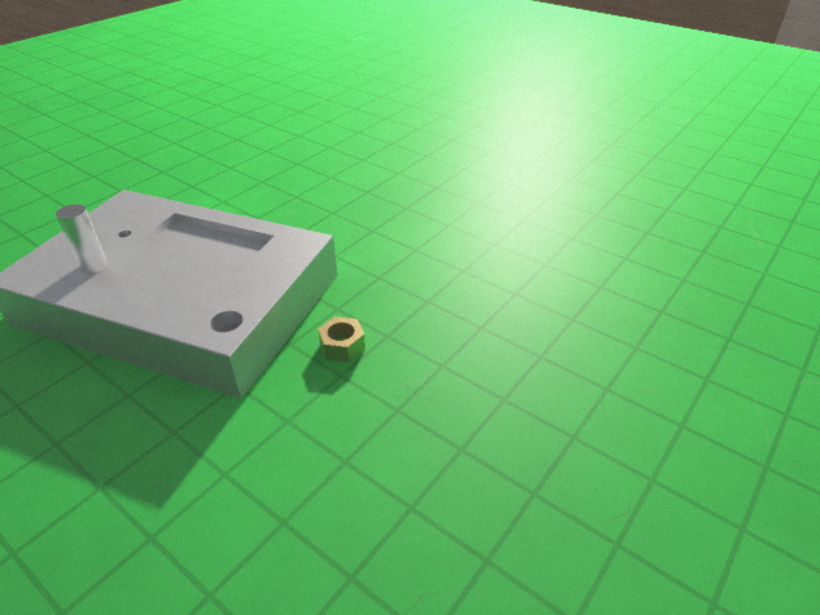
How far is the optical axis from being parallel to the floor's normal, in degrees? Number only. 49
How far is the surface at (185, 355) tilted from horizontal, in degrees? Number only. 90
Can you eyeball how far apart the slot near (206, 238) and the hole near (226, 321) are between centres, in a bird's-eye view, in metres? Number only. 0.069
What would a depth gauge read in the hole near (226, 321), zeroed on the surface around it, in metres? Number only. 0.008
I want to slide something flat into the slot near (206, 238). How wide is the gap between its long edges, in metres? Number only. 0.030
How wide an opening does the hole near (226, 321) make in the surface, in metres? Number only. 0.014
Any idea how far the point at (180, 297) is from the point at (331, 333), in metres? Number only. 0.071
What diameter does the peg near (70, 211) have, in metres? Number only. 0.013
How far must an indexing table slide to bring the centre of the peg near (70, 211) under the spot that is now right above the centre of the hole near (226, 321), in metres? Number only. 0.085
